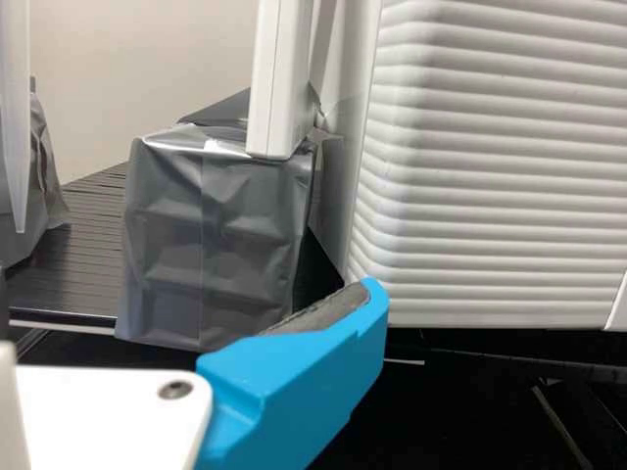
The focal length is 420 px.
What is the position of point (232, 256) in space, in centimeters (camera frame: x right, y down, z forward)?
(-3.9, 1.0, 20.9)

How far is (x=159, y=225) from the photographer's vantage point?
0.674 feet

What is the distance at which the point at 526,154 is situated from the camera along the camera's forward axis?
0.18 meters

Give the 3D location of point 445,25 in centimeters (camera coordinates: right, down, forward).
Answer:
(4.8, -7.6, 15.6)

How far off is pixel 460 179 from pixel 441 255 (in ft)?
0.11

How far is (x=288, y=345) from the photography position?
80 millimetres

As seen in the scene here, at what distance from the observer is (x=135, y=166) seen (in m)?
0.20

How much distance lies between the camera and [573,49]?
0.16 m

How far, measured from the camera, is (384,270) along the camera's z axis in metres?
0.19

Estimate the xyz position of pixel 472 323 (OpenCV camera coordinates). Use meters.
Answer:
(0.076, 0.042, 0.204)

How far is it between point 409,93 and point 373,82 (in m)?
0.03

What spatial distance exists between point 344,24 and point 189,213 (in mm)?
136

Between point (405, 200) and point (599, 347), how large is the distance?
18.9 centimetres

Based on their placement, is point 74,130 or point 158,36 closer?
point 158,36

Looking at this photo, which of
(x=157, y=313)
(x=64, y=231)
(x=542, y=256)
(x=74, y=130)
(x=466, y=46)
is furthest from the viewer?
(x=74, y=130)

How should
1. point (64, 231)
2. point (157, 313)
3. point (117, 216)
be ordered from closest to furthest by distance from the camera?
point (157, 313) < point (64, 231) < point (117, 216)

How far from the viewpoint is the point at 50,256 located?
32.8 cm

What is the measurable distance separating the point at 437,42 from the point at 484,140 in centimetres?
4.3

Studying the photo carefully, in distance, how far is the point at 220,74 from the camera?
672 mm

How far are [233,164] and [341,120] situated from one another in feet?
0.25

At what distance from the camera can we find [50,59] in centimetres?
69.8

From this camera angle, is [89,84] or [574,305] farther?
[89,84]

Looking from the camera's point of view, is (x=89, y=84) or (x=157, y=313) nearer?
(x=157, y=313)
